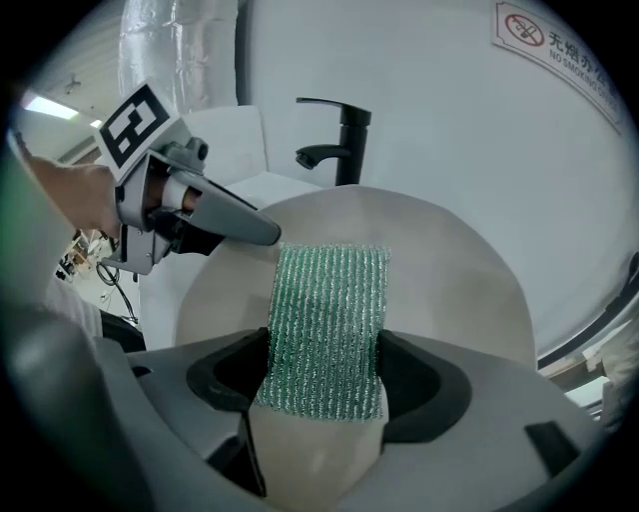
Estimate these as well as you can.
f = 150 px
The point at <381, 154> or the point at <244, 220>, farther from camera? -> The point at <381, 154>.
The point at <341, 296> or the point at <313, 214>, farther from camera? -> The point at <313, 214>.
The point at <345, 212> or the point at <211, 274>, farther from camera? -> The point at <345, 212>.
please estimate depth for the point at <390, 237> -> Roughly 17.9 cm.
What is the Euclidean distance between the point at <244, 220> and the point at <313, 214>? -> Roughly 8.4 cm.
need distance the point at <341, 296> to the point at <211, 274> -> Roughly 11.7 cm.
